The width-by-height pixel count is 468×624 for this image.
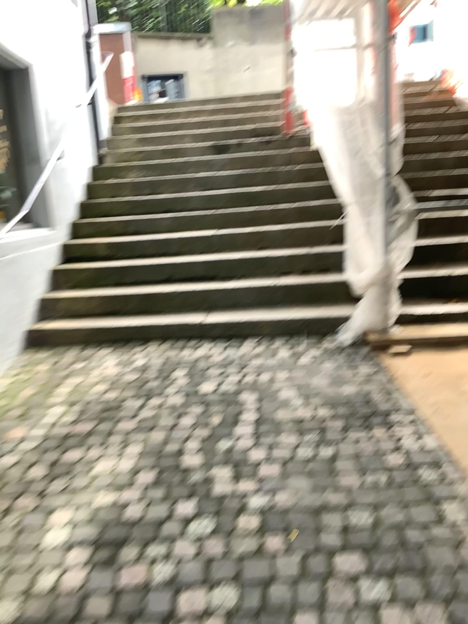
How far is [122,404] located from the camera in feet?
9.04

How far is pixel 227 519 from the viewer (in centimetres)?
192

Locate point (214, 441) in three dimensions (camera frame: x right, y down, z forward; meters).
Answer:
(-0.08, 0.63, 2.39)

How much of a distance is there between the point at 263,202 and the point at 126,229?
4.24 ft

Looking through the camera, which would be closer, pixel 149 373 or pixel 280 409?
pixel 280 409

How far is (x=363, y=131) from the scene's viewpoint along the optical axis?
402cm

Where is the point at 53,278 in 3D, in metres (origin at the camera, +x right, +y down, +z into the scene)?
(-1.44, -0.22, 4.17)

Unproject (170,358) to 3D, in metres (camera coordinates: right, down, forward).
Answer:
(-0.39, 0.33, 3.25)

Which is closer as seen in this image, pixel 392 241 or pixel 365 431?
pixel 365 431

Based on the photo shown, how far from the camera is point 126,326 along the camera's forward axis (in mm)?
3682

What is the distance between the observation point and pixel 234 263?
13.7 feet

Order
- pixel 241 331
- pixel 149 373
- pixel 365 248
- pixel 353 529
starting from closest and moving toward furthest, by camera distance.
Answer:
pixel 353 529
pixel 149 373
pixel 365 248
pixel 241 331

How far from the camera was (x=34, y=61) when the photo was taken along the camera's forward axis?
4121 mm

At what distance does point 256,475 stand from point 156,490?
41 centimetres

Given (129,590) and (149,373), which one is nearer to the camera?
(129,590)

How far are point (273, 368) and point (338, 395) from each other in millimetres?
485

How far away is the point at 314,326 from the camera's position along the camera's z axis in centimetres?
350

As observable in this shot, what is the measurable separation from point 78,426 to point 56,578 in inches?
36.3

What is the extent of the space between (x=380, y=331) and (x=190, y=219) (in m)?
2.22

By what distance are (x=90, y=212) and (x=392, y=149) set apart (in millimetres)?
2909

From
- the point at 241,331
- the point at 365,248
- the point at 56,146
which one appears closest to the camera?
the point at 365,248

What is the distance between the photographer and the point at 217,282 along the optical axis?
4055 millimetres

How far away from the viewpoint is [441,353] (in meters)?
2.98
